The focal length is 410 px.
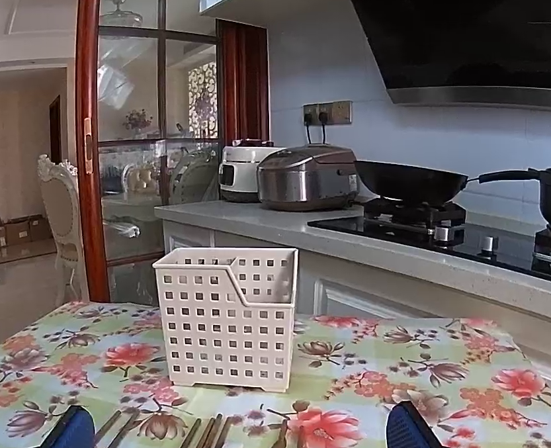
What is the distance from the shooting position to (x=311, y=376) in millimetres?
472

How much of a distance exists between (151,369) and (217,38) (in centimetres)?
174.8

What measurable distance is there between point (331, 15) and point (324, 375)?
5.011ft

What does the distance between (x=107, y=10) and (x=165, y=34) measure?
0.958ft

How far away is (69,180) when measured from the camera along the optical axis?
2288 mm

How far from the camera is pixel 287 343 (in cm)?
42.1

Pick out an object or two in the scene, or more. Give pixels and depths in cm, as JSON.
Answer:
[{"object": "cream perforated utensil holder", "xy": [227, 319], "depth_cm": 42.2}, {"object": "flowered cloth", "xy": [437, 394], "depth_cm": 42.4}]

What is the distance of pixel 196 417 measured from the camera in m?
0.384

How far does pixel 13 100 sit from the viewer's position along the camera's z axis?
16.076ft

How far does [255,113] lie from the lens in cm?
190.8

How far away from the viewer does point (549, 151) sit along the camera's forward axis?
38.73 inches

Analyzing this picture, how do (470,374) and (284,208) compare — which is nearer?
(470,374)

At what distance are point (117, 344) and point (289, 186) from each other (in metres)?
0.853

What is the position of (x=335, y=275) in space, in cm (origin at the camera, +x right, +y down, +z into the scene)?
(13.3, 11.3, 90.3)

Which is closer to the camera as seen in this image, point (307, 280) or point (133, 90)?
point (307, 280)

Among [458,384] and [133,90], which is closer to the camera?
[458,384]

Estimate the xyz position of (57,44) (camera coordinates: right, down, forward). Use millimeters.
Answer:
(-2583, -2369, 4229)

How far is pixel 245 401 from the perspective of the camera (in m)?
0.417
